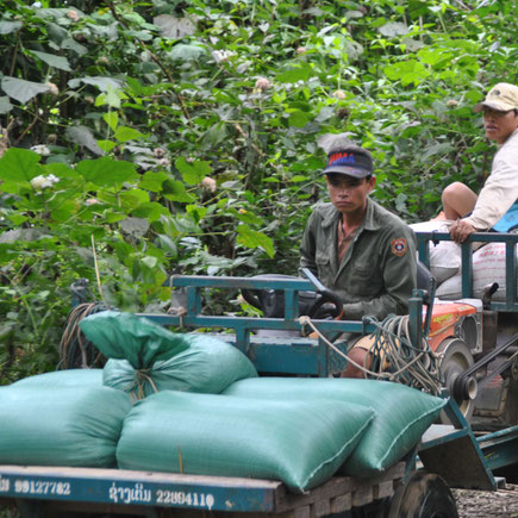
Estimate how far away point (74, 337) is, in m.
9.609
